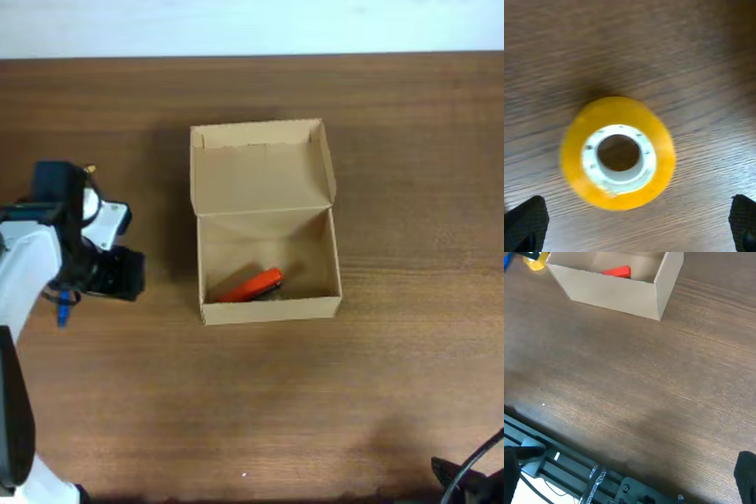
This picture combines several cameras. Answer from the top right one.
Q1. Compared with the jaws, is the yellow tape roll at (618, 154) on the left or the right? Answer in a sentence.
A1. The side of the gripper that the yellow tape roll at (618, 154) is on is the left.

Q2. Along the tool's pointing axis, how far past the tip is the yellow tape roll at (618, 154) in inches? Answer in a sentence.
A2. Along the tool axis, the yellow tape roll at (618, 154) sits beyond the tool tip by 1.4 inches.

